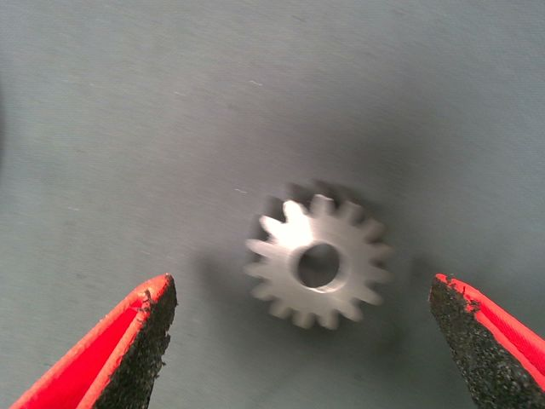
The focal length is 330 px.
[request] Give me the range from the camera to the spot at pixel 428,49. Use cm. Leave out the unit.
[reply] 10.1
[request] Say how far the spot at pixel 335,356 is from the spot at pixel 428,49. Use cm. Leave out the unit.
[reply] 11.5
[request] Is it more than 8.5 cm from the camera to the spot at pixel 335,356?
[reply] yes
[request] Check: the spot at pixel 315,375 nearer than 10 cm to camera?
[reply] no
